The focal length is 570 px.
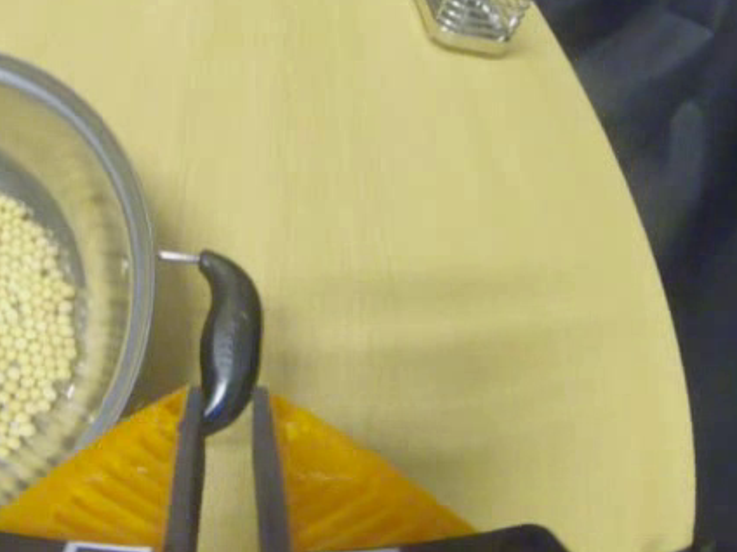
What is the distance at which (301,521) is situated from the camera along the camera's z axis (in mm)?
96

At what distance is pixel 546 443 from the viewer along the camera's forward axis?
0.920 ft

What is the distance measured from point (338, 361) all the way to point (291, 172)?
0.13m

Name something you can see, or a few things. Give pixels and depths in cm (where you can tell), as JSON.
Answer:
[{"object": "handle", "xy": [228, 335]}, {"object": "counter", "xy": [345, 122], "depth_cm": 35.9}]

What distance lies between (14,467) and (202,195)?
191 millimetres

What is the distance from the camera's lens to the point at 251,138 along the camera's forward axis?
12.92 inches

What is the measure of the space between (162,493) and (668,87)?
88.9cm

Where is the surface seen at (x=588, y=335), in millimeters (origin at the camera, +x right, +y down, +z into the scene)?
(136, 46, 324)

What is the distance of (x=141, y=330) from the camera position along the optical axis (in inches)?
6.90

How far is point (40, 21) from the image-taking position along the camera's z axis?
0.33 m

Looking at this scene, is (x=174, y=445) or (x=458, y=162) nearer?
(x=174, y=445)

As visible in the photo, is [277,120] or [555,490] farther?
[277,120]

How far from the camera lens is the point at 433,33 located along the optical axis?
43.3 cm

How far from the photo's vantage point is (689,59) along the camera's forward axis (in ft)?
2.24

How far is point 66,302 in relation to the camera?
0.23 meters

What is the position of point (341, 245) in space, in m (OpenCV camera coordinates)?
(-0.015, -0.019, 0.306)

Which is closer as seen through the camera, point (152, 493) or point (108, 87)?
point (152, 493)

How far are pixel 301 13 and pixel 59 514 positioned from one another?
451 millimetres
